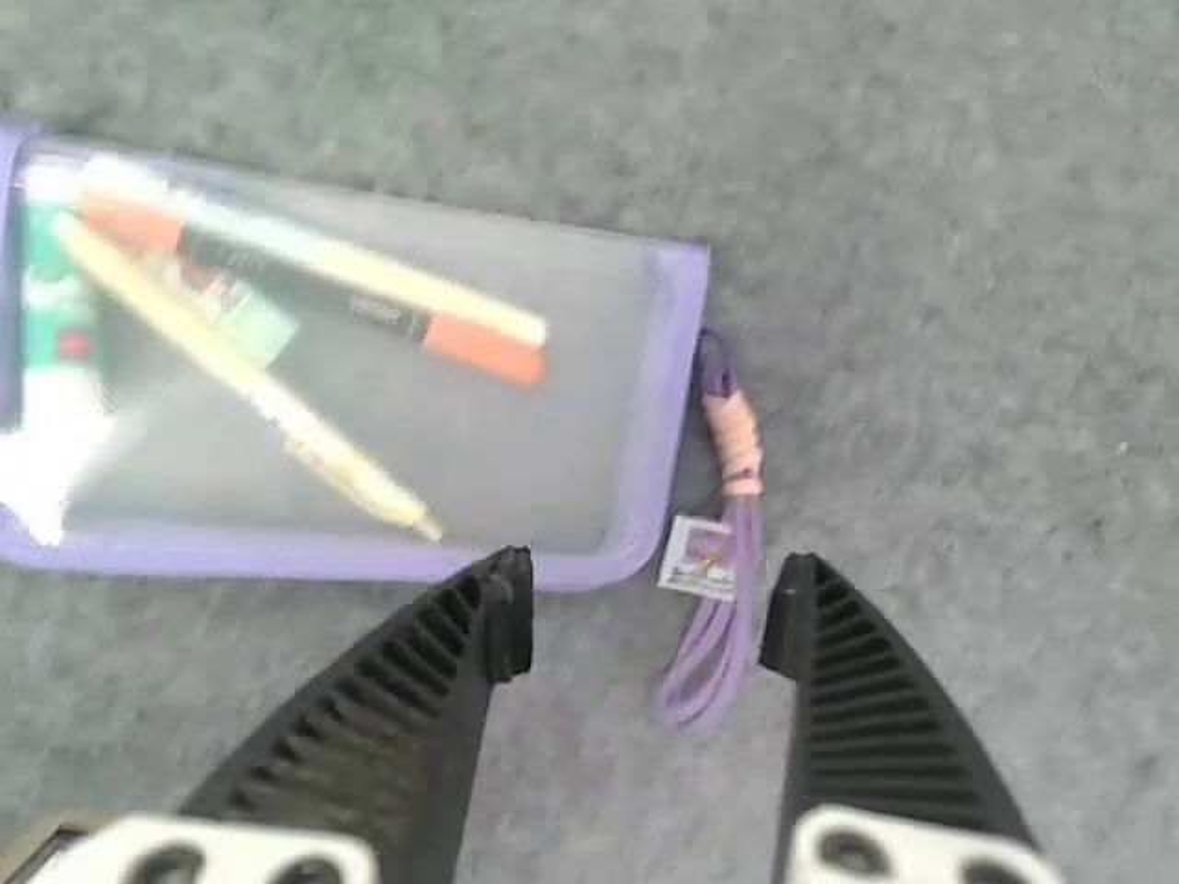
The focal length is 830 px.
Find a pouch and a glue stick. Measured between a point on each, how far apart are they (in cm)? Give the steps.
Pouch: pixel (680, 352), depth ≈ 31.4 cm
Glue stick: pixel (46, 352), depth ≈ 25.7 cm
Difference across the image ≈ 20.1 cm
Depth difference = 31.4 − 25.7 = 5.7 cm
Straight-line distance = √(difference across the image² + depth difference²) = √(20.1² + 5.7²) = 20.9 cm
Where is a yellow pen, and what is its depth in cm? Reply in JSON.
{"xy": [242, 378], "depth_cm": 27.3}
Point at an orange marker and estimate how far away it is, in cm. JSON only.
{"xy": [315, 277], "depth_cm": 28.0}
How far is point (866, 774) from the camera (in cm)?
8.5
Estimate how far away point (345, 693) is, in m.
0.097
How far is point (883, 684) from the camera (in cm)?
9.9
